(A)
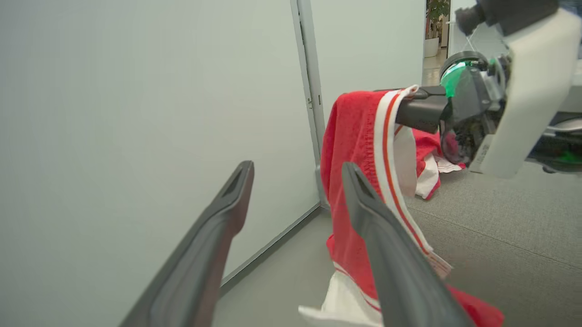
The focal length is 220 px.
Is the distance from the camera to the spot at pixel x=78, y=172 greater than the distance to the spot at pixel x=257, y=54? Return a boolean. false
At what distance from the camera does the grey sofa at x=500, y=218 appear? The grey sofa at x=500, y=218 sits about 364 millimetres away.
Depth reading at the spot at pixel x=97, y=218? It's roughly 422 millimetres from the lens.
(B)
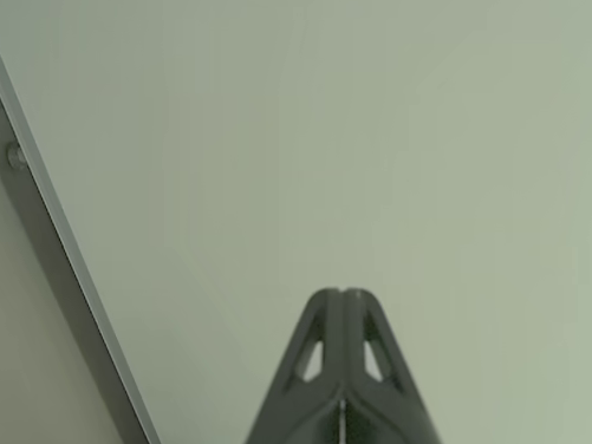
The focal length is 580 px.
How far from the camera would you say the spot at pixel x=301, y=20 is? The depth is 558 millimetres.
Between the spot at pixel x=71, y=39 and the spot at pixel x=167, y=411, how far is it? It comes to 539 millimetres.
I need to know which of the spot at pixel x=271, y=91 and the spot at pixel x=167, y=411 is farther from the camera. Farther: the spot at pixel x=167, y=411
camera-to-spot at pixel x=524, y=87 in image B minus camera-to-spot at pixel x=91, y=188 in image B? Depth difference is -146 millimetres.
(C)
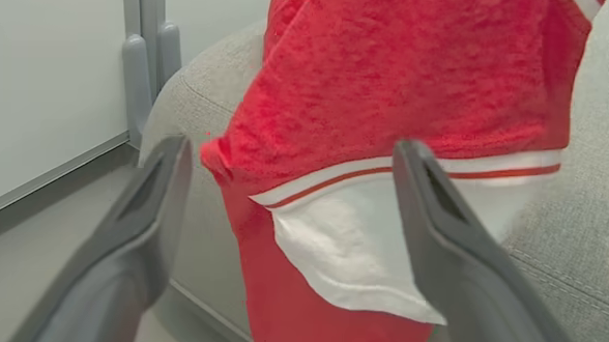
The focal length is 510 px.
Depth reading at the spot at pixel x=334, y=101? 241 millimetres or so.
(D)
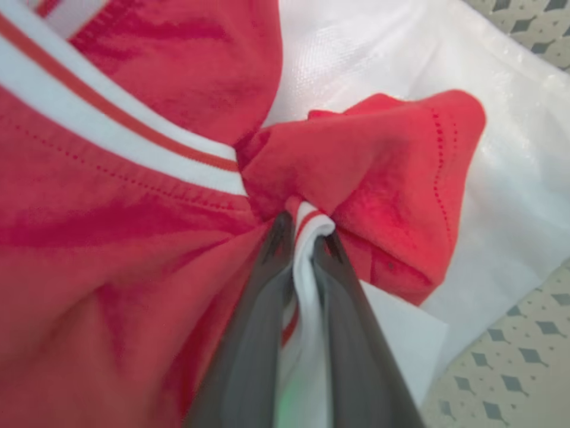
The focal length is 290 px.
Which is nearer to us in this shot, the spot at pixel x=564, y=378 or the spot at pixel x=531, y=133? That's the spot at pixel x=564, y=378.
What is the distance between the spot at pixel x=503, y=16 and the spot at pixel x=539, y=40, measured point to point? It comes to 18 millimetres.
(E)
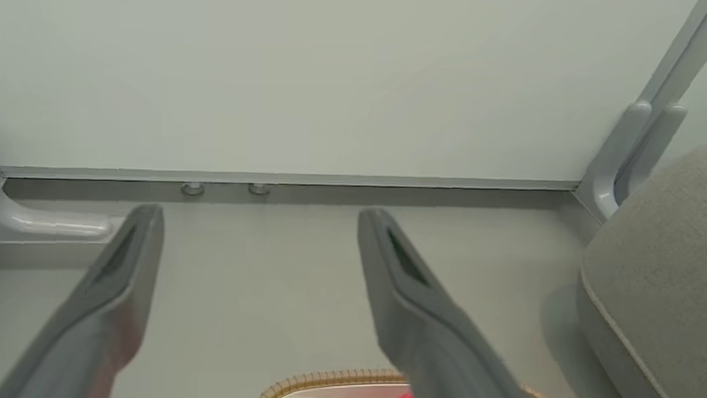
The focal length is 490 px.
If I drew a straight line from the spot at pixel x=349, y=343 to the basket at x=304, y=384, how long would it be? roughly 226 millimetres
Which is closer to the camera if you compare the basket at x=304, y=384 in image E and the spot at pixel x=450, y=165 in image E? It looks like the basket at x=304, y=384 in image E is nearer.
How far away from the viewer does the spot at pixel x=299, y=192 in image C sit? About 271 millimetres.
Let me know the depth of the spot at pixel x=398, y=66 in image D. About 124 millimetres from the camera.
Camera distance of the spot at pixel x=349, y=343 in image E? Depth: 631 millimetres.
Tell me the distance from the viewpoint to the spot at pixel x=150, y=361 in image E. Maybe 534 millimetres.
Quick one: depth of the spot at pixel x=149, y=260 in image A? Approximately 507 millimetres.
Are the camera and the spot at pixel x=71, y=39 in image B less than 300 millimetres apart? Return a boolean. false
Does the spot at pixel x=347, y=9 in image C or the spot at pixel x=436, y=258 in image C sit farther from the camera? The spot at pixel x=347, y=9 in image C is the farther one.
